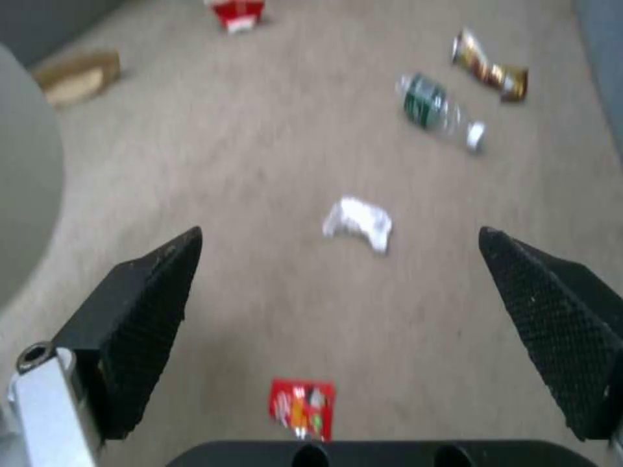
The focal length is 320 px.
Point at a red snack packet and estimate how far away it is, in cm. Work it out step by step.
Position in the image: (299, 404)
Edges: (269, 406), (332, 412)
Span in pixels = √((332 − 269)² + (412 − 406)²) = 63 px
Actual span ≈ 7.2 cm
Distance = focal length × actual span ÷ span in pixels = 320 × 7.2 ÷ 63 = 36.6 cm
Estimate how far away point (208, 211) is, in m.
0.52
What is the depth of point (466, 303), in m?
0.41
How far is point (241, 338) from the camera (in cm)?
41.0
